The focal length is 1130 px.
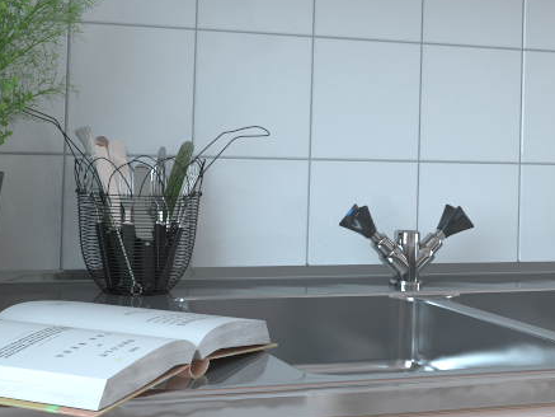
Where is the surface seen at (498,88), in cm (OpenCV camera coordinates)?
(36, -19, 182)

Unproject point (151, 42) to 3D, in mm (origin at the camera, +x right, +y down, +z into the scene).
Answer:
(-181, -238, 1603)

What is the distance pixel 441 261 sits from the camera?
180cm

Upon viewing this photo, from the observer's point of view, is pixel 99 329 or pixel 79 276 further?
pixel 79 276

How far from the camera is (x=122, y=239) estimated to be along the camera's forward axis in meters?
1.50

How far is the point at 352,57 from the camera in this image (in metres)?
1.72

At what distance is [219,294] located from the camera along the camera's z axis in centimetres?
151

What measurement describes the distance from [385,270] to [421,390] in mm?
730

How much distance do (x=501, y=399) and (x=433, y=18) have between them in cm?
85

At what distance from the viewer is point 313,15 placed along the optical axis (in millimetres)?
1695

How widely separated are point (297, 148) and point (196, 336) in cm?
72

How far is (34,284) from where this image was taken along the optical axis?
1547 millimetres

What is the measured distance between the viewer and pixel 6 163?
1.54m

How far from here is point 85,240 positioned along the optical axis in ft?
5.22

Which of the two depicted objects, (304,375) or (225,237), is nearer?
(304,375)

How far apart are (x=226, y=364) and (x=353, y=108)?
746 mm

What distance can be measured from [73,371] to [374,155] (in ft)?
3.07

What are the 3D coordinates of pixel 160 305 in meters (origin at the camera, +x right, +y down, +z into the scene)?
(-0.14, 0.12, 1.39)

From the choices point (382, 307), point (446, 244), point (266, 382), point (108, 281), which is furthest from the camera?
point (446, 244)

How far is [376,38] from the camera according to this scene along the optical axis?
1.74 m

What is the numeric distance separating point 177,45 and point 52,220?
1.01 feet

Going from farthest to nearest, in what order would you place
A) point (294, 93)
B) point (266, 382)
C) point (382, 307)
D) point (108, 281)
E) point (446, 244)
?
point (446, 244) → point (294, 93) → point (382, 307) → point (108, 281) → point (266, 382)
